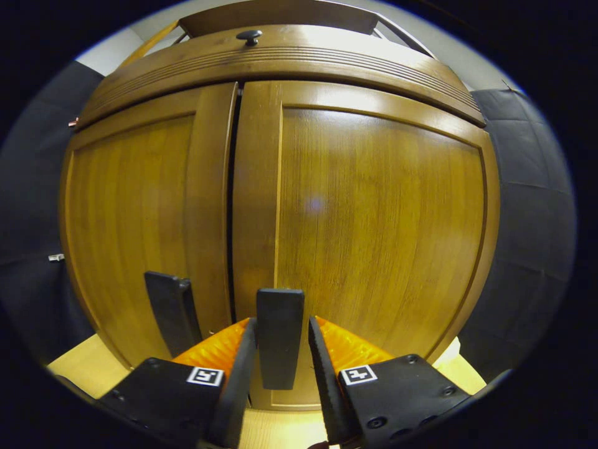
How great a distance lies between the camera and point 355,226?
0.454 ft

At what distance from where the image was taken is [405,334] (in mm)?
155

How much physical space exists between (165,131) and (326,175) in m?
0.14

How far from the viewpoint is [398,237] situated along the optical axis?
0.461 ft

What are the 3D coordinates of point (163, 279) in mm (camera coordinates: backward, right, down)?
(-107, -90, 42)

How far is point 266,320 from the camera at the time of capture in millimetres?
118

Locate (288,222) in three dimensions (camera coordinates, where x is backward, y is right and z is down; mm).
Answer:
(-136, -7, -2)

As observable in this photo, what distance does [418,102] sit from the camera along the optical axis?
0.410ft

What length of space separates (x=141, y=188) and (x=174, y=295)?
0.10 metres

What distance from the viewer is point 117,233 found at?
12.9 centimetres

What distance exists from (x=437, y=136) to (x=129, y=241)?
0.29 metres

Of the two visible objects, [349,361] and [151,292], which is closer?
[349,361]

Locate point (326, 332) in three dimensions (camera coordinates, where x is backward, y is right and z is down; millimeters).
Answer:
(-108, 19, 76)

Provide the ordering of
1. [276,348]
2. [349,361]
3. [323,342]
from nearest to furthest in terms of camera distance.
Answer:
1. [349,361]
2. [323,342]
3. [276,348]

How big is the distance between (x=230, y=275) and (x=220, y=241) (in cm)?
3.2

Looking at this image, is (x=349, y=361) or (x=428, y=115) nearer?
(x=349, y=361)

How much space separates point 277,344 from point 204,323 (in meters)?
0.07

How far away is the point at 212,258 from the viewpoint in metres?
0.14

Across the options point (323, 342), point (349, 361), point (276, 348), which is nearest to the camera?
point (349, 361)

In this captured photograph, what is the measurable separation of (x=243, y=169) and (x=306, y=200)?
0.162 feet

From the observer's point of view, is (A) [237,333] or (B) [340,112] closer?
(A) [237,333]

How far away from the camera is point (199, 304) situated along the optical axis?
5.53 inches

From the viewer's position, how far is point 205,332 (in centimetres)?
14.6
